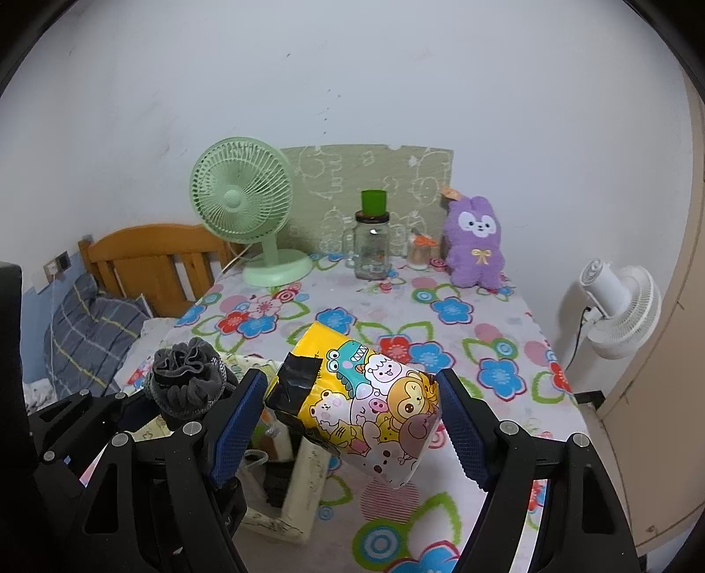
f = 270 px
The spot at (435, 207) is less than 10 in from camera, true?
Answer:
no
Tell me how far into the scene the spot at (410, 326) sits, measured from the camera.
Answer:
449 mm
